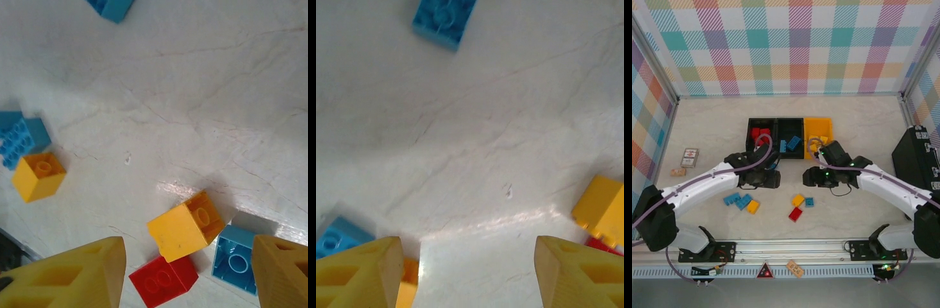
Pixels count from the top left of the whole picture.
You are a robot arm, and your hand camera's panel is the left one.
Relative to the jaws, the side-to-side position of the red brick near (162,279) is 1.8 centimeters left.
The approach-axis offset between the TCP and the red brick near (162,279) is 6.4 centimeters.
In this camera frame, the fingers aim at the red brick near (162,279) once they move down.
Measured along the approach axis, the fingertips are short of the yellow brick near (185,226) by 5.9 centimeters.
